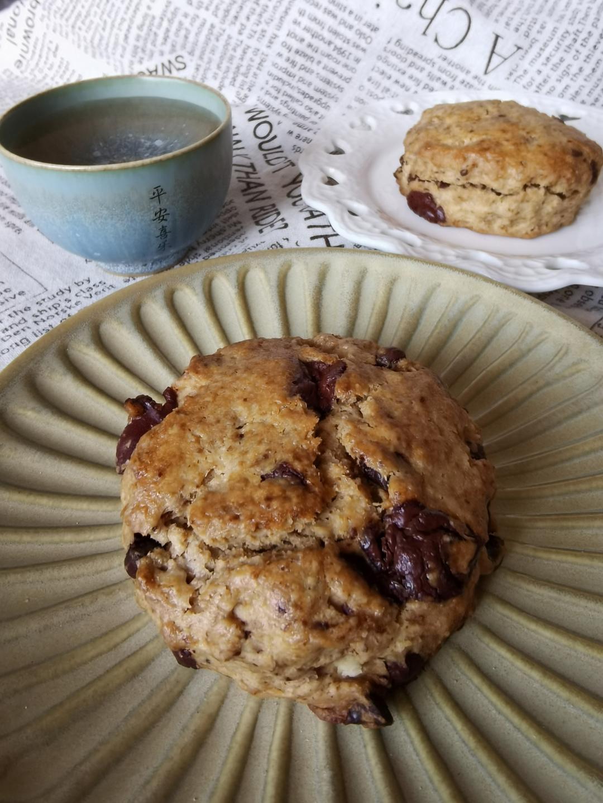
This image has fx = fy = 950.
1. I want to know how far pixel (349, 487) is from the camera. (in centimeters) Answer in a sentence.
From where the picture was taken, pixel (349, 487) is about 18.5cm away.
2. I want to know how far the large chocolate chunk scone at (307, 518) is from the camera. (in centimeters) Answer in a sentence.
From where the picture was taken, the large chocolate chunk scone at (307, 518) is about 18.0cm away.
3. I want to know how far the chocolate chunk at (412, 553) is from the camera. (in centimeters) Answer in a sentence.
From where the picture was taken, the chocolate chunk at (412, 553) is about 17.9cm away.
4. I want to know how far the cup foot base at (143, 265) is from the camera. (in centimeters) Answer in a sentence.
From where the picture was taken, the cup foot base at (143, 265) is about 27.8cm away.
5. I want to know how far pixel (366, 443) is from the camera. (in centimeters) Answer in a sentence.
From where the picture was taken, pixel (366, 443) is about 18.9cm away.
6. I want to know how far pixel (178, 427) is from the camera. (in centimeters) Answer in a sentence.
From where the picture was taken, pixel (178, 427) is about 19.3cm away.
